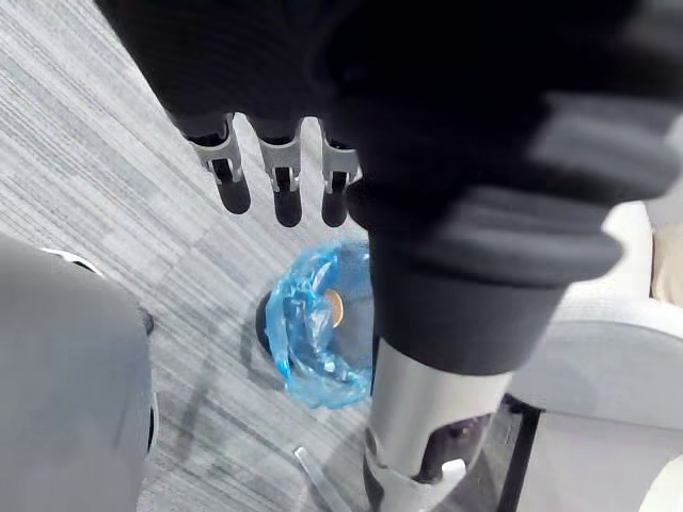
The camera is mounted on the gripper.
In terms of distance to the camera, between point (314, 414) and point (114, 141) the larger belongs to point (314, 414).
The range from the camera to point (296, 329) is 41 cm.
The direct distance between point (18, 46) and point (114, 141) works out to 18 cm.
